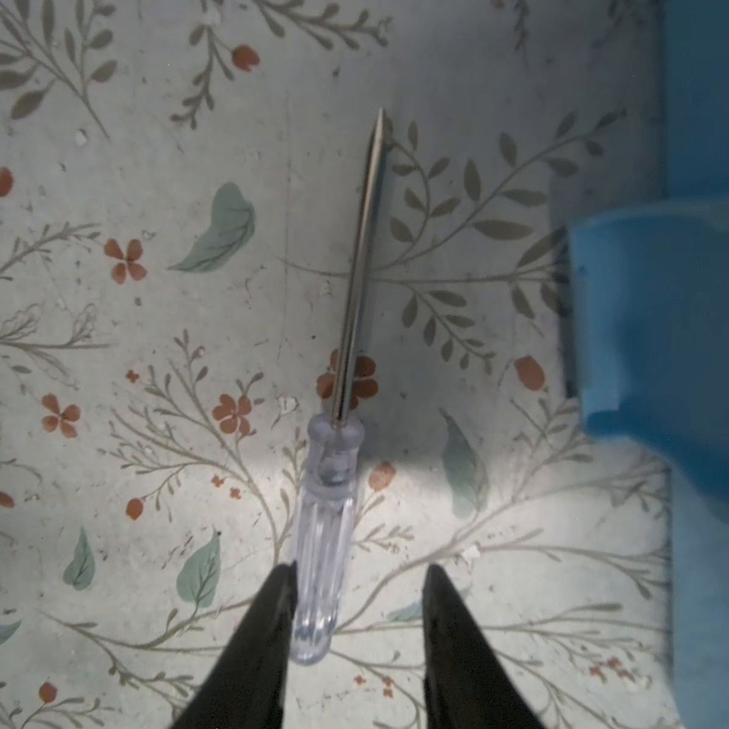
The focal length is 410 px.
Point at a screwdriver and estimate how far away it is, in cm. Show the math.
Pixel: (325, 512)
Opposite edges: (307, 664), (365, 168)
Size in the image = sqrt((365 - 307)^2 + (664 - 168)^2) = 499 px
Real size ≈ 14.8 cm
Depth = focal length * real size / size in the image = 410 * 14.8 / 499 = 12.2 cm
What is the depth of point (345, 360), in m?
0.111
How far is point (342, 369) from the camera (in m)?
0.112
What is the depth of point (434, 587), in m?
0.084
